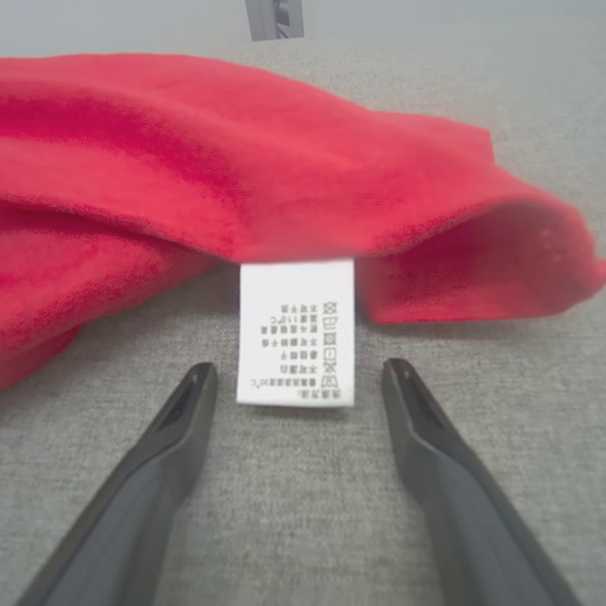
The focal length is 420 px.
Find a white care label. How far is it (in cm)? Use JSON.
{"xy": [298, 328], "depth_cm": 9.0}
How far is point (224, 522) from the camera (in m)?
0.082
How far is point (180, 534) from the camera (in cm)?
8.2
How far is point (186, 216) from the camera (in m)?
0.091
